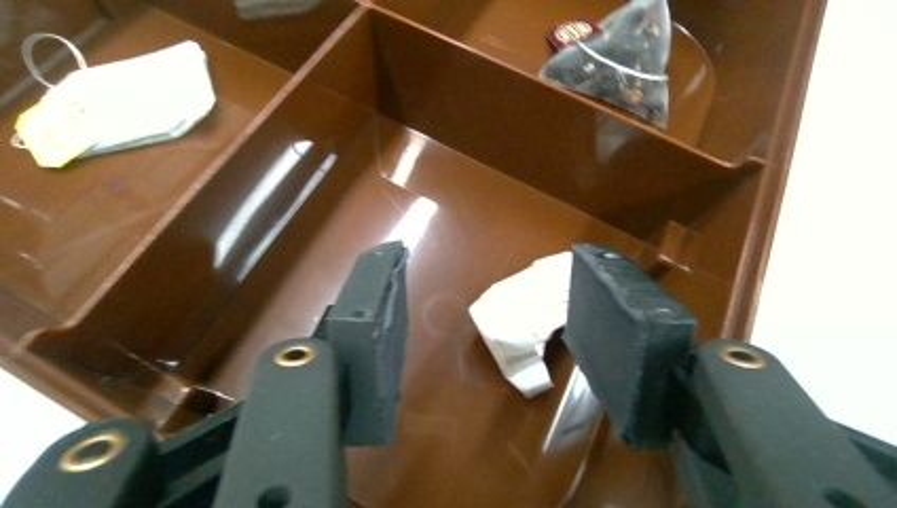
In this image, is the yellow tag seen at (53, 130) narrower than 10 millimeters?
no
